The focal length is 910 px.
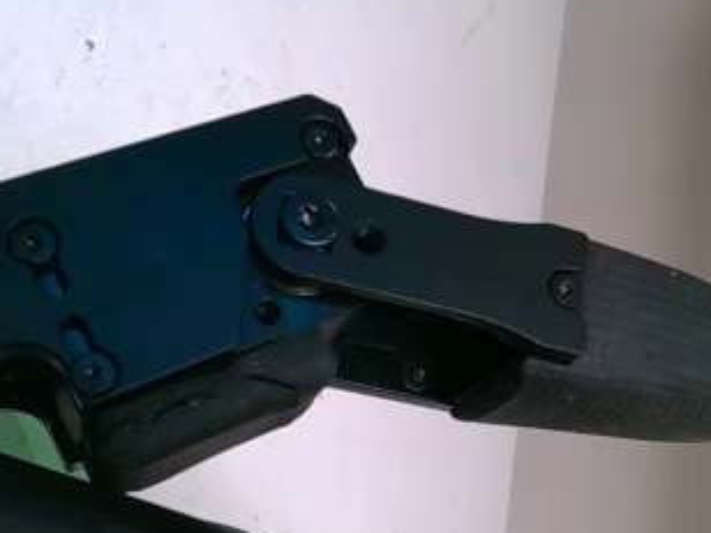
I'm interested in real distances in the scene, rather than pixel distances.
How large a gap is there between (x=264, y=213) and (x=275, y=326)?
0.036 feet

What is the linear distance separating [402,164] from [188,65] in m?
0.202

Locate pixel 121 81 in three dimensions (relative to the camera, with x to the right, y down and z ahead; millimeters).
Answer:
(-74, -58, 298)

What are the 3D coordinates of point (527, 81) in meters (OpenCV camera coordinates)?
(0.143, -0.151, 0.778)

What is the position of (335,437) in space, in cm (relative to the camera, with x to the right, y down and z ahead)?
(-0.9, 8.3, 43.2)

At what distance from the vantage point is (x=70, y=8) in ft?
0.913

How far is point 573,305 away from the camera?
0.095 m

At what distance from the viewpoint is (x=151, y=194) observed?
0.285ft

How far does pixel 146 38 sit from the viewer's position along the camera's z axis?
311mm

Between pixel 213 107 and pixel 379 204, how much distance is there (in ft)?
0.869

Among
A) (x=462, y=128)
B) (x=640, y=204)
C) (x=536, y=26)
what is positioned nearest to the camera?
(x=462, y=128)

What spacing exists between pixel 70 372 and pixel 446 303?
3.6 cm

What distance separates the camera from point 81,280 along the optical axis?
0.082 meters

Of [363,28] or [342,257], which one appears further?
[363,28]

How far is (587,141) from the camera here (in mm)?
1031

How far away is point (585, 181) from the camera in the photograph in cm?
101.6

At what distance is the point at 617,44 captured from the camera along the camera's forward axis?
1068 millimetres

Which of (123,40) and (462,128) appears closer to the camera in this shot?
(123,40)

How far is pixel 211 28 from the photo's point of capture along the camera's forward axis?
1.139ft

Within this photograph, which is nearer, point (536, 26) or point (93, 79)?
point (93, 79)

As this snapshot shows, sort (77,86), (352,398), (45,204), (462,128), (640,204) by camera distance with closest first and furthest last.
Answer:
1. (45,204)
2. (77,86)
3. (352,398)
4. (462,128)
5. (640,204)

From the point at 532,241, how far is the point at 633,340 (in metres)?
0.015

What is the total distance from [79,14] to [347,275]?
0.225 metres
